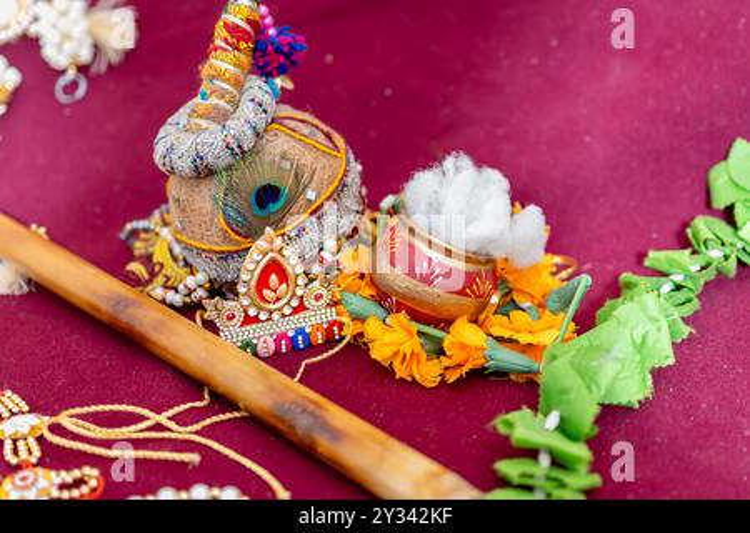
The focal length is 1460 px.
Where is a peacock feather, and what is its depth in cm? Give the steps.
Location: (260, 194)
Endpoints: (220, 214), (305, 170)
Size in pixels = √((305 − 220)² + (214 − 170)²) = 96 px
Actual size ≈ 5.3 cm
Distance = focal length × actual size / size in pixels = 1460 × 5.3 / 96 = 80.6 cm
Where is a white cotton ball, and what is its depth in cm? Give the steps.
Location: (474, 210)
Endpoints: (412, 179), (544, 249)
Size in pixels = √((544 − 412)² + (249 − 179)²) = 149 px
Actual size ≈ 7.9 cm
Distance = focal length × actual size / size in pixels = 1460 × 7.9 / 149 = 77.4 cm
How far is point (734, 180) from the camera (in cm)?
90.8
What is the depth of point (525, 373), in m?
0.785
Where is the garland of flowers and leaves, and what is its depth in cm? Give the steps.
Location: (464, 338)
Endpoints: (354, 328), (570, 318)
Size in pixels = √((570 − 354)² + (328 − 318)²) = 216 px
Actual size ≈ 11.8 cm
Distance = focal length × actual size / size in pixels = 1460 × 11.8 / 216 = 79.8 cm
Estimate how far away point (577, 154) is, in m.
0.957
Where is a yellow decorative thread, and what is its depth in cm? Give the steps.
Location: (142, 433)
Endpoints: (49, 420), (289, 492)
Size in pixels = √((289 − 49)² + (492 − 420)²) = 251 px
Actual size ≈ 13.0 cm
Distance = focal length × actual size / size in pixels = 1460 × 13.0 / 251 = 75.6 cm
